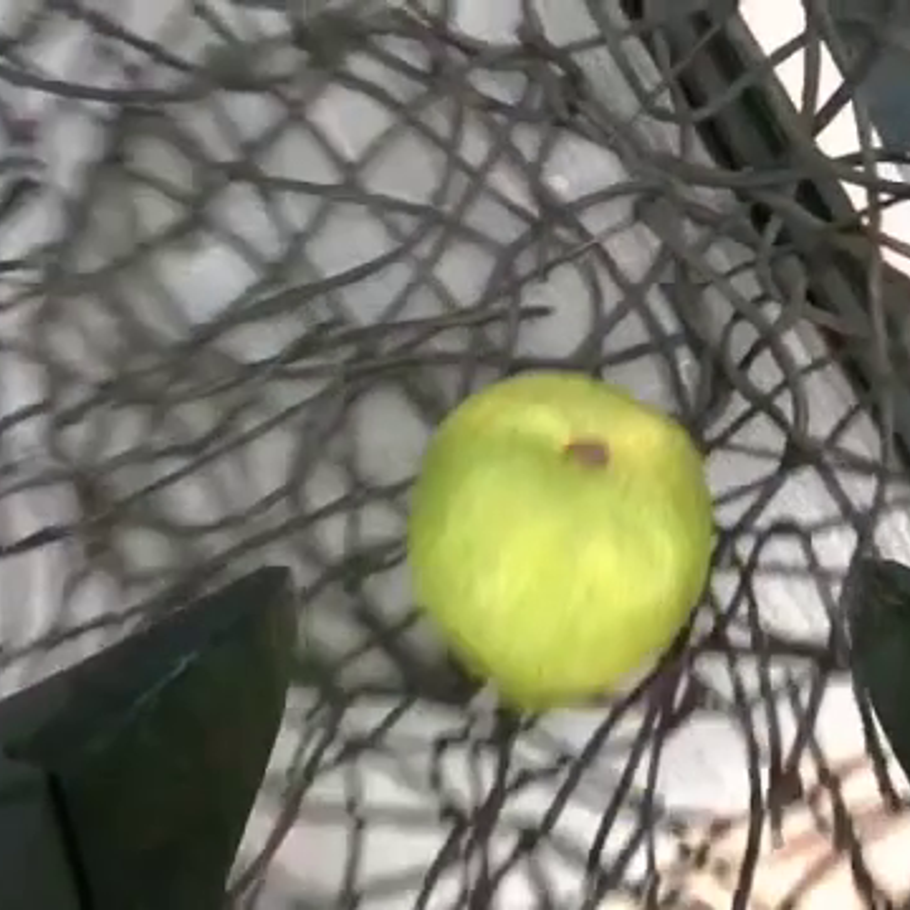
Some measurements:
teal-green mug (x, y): No teal-green mug in view.
can see the yellow-green toy pear: YES.
